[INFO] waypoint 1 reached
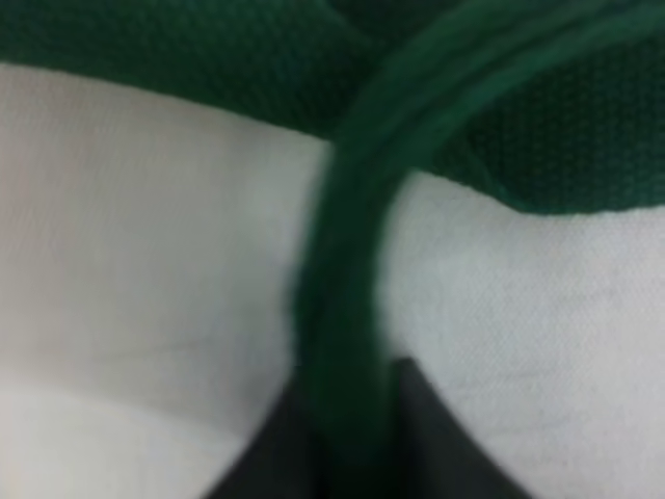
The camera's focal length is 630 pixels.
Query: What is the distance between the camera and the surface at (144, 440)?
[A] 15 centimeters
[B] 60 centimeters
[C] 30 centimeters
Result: A
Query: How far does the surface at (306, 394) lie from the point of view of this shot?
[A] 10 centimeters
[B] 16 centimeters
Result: A
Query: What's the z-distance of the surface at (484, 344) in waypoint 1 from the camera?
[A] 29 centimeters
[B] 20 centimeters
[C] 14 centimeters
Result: C
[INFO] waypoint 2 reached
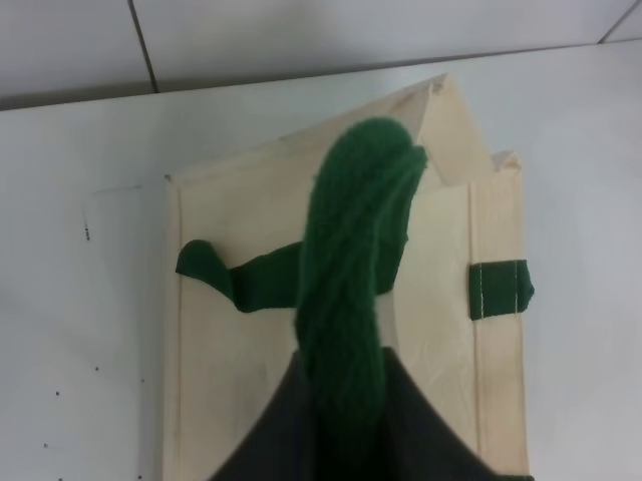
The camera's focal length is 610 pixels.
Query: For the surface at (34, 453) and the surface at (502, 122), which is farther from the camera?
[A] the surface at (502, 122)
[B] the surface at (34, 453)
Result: A
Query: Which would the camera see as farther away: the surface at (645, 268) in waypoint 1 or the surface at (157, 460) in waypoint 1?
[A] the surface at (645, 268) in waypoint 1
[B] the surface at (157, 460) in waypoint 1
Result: B
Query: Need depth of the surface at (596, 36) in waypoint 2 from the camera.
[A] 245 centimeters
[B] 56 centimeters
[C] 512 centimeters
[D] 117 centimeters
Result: B
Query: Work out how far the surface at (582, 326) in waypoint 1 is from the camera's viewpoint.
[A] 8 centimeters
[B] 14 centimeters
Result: B
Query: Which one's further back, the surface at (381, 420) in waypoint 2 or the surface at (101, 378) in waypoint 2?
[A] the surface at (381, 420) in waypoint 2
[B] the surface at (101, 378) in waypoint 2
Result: B
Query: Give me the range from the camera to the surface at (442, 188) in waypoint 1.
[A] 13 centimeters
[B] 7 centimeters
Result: A
